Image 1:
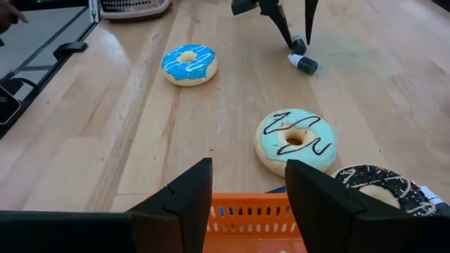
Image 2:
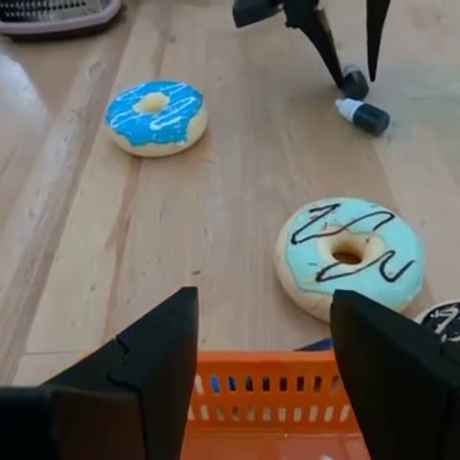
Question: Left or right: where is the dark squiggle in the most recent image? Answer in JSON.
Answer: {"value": "right"}

